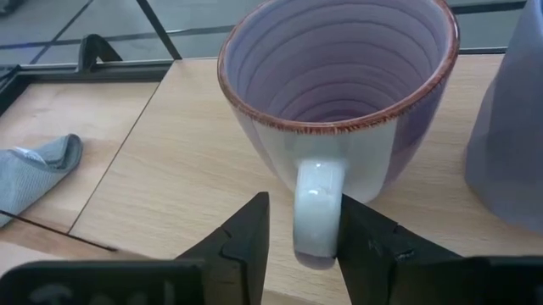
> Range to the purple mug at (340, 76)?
14.7cm
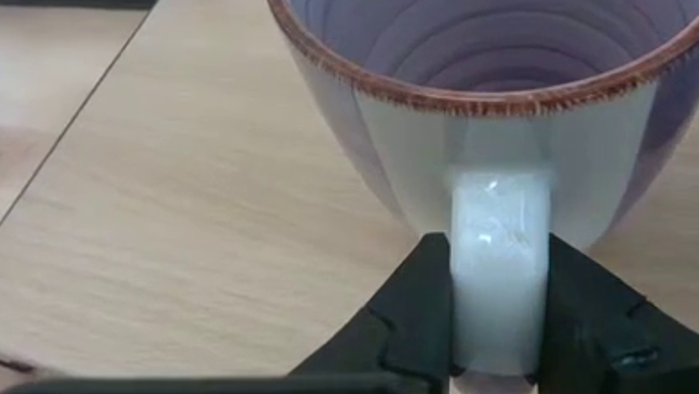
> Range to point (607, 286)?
7.8cm
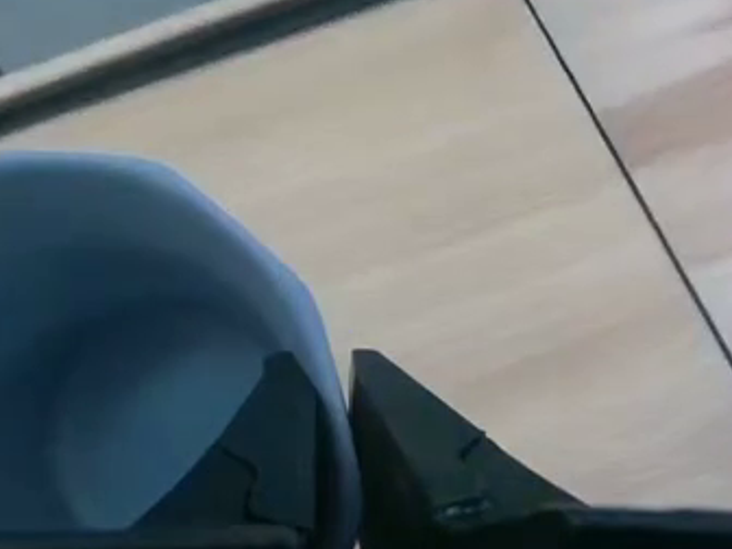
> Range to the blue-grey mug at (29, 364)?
13.5cm
